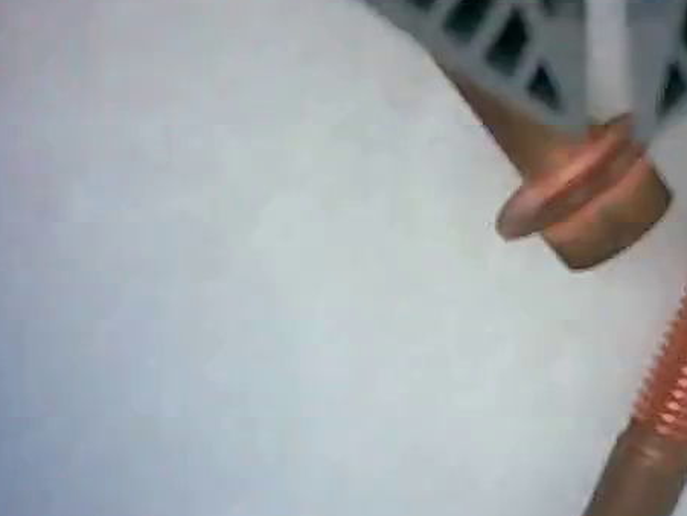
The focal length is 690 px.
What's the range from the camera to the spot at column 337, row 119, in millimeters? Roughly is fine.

around 185 millimeters

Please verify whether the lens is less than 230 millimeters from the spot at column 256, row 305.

yep

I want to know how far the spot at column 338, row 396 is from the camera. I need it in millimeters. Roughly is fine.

around 162 millimeters

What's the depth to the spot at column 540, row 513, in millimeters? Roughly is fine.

around 151 millimeters

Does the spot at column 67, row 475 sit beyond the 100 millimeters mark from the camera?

yep

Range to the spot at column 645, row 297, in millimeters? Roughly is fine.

around 165 millimeters

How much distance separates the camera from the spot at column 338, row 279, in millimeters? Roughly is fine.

around 171 millimeters

